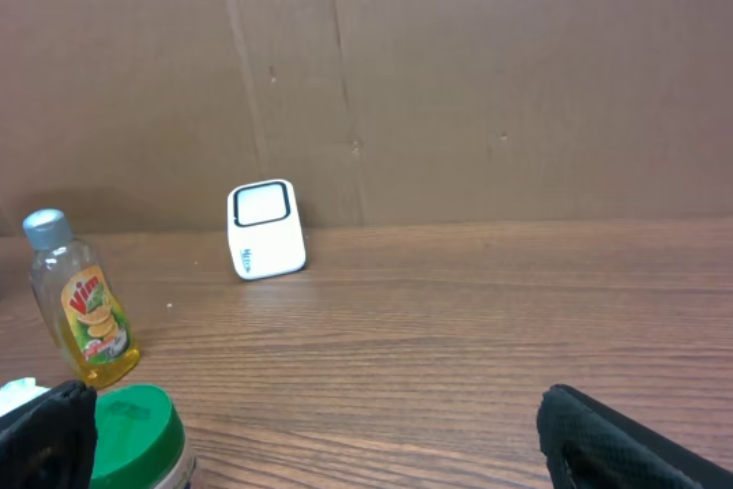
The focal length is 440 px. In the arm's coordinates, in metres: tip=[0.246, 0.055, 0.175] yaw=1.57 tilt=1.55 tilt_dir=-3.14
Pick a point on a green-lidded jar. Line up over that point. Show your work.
Green-lidded jar: pixel (146, 461)
Spot straight below the gripper: below the picture
Gap right in the picture ≈ -0.112 m
Gap up in the picture ≈ 0.084 m
Picture right, in the arm's axes = (cos(yaw), sin(yaw)) = (cos(1.57), sin(1.57)) = (0.001, 1.000)
Picture up, in the arm's axes = (-sin(yaw), cos(yaw)) = (-1.000, 0.001)
Move = gap right × picture right + gap up × picture up = -0.112 × (0.001, 1.000) + 0.084 × (-1.000, 0.001) = (-0.084, -0.112) m
Goal = tip + move = (0.246, 0.055) + (-0.084, -0.112) = (0.162, -0.057) m
Distance to move = √((-0.084)² + (-0.112)²) = 0.140 m
Lined up before the move (within 0.02 m)? 0.140 ≥ 0.02, so no
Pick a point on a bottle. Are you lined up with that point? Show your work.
Bottle: pixel (82, 311)
Spot straight below the gripper: below the picture
Gap right in the picture ≈ -0.233 m
Gap up in the picture ≈ 0.245 m
Picture right, in the arm's axes = (cos(yaw), sin(yaw)) = (cos(1.57), sin(1.57)) = (0.001, 1.000)
Picture up, in the arm's axes = (-sin(yaw), cos(yaw)) = (-1.000, 0.001)
Move = gap right × picture right + gap up × picture up = -0.233 × (0.001, 1.000) + 0.245 × (-1.000, 0.001) = (-0.245, -0.233) m
Goal = tip + move = (0.246, 0.055) + (-0.245, -0.233) = (0.001, -0.178) m
Distance to move = √((-0.245)² + (-0.233)²) = 0.338 m
Lined up (within 0.02 m)? 0.338 ≥ 0.02, so no
